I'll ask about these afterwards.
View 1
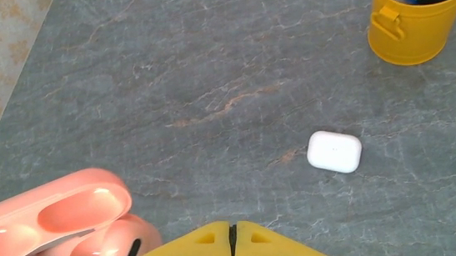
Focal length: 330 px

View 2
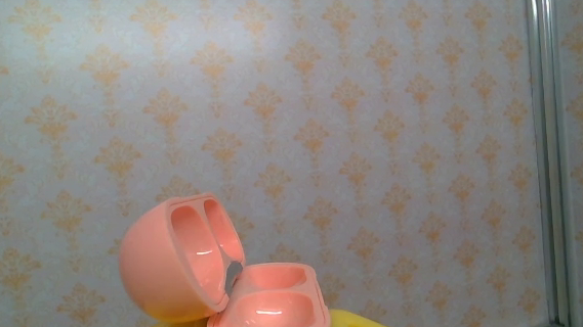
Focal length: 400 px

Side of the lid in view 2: left.
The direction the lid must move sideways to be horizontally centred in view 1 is right.
